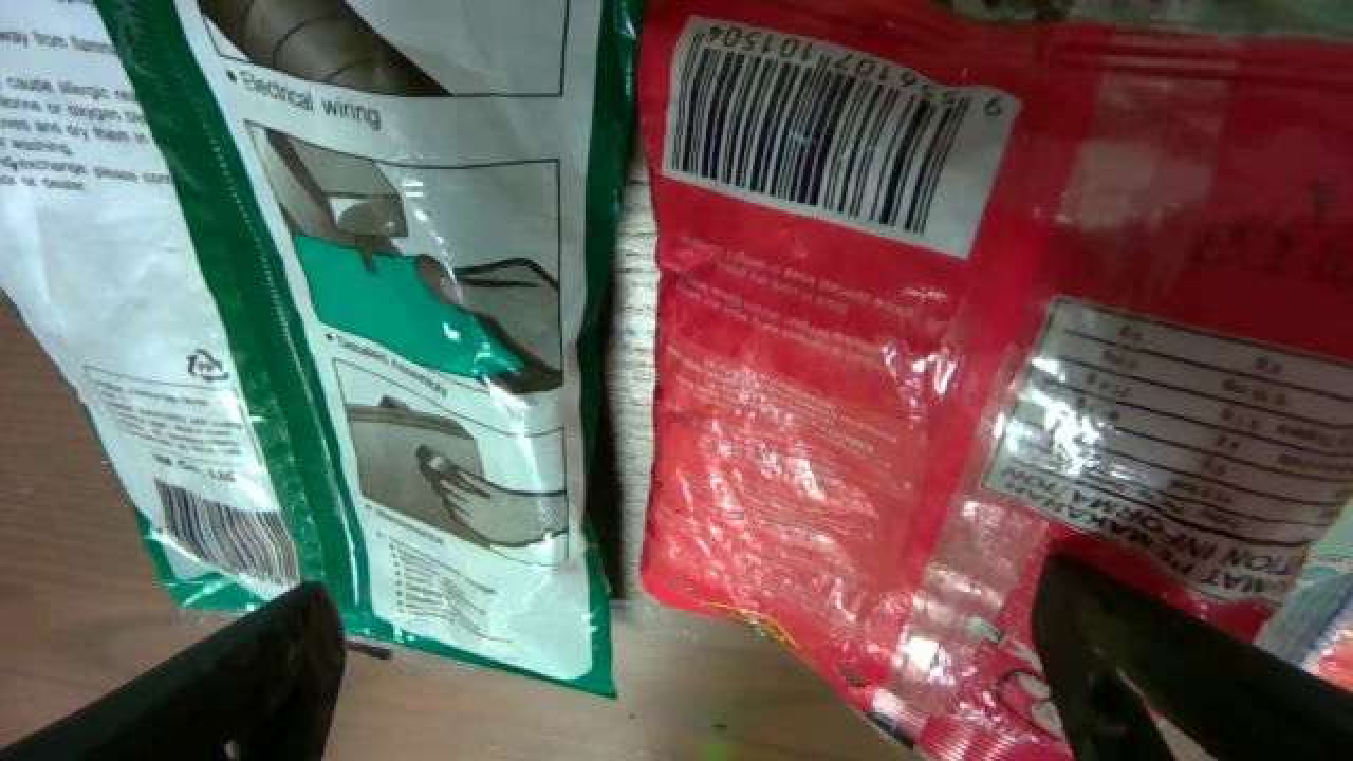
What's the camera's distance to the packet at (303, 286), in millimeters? 116 mm
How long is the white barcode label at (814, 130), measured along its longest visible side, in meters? 0.041 m
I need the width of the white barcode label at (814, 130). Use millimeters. 20 mm
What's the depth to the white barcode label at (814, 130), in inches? 3.3 in
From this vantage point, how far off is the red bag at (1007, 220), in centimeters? 7.9 cm
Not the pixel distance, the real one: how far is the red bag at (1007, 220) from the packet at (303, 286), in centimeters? 10.8 cm
